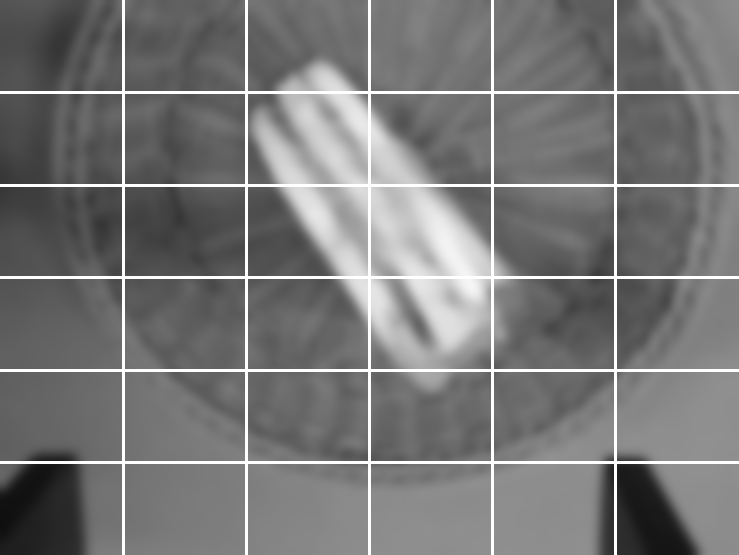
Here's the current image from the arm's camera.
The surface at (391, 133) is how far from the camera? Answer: The depth is 369 mm.
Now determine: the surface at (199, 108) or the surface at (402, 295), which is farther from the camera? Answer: The surface at (199, 108) is farther.
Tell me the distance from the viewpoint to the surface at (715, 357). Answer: Maybe 455 mm.
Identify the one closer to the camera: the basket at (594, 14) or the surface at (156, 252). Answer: The basket at (594, 14) is closer to the camera.
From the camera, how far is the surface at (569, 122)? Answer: Maybe 400 mm.
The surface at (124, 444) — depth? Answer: 505 mm, roughly.
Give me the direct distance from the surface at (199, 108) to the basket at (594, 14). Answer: 186 mm or so.
